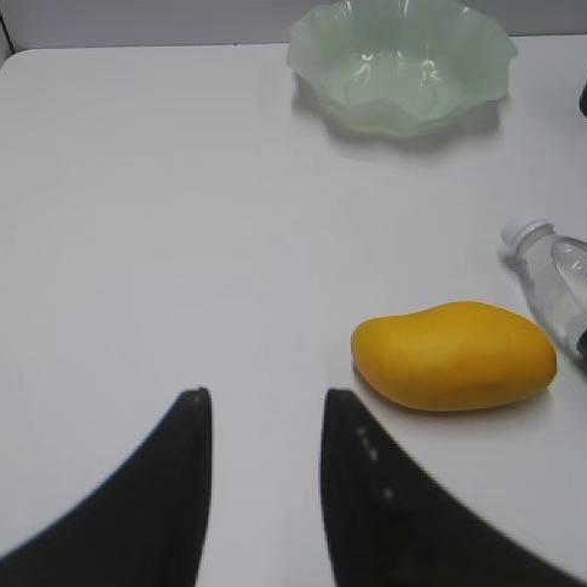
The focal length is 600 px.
Scanning the image right to left, which of the mango or the bottle @ (585, 294) would the arm reach last? the mango
When pixel columns are numbered from the right, which object has the smaller column index, the bottle @ (585, 294) or the mango? the bottle
